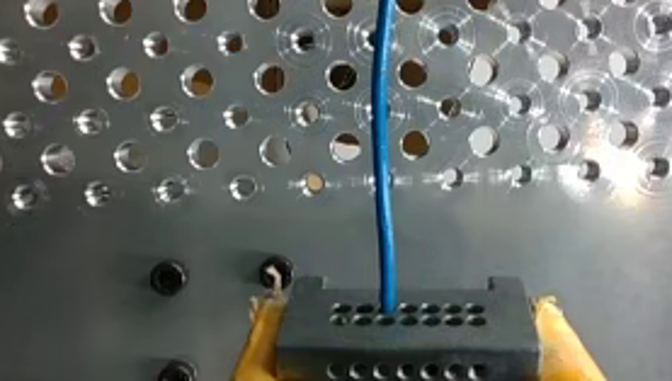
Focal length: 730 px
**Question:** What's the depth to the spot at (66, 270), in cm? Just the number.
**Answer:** 21.5

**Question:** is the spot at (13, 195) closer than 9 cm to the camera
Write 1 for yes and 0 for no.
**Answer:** 0

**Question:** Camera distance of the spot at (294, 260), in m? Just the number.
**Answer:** 0.213

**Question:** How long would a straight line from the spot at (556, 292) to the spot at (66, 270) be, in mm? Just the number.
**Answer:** 142

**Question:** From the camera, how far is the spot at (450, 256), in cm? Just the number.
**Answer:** 21.1

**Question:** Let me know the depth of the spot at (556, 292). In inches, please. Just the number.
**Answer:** 8.3

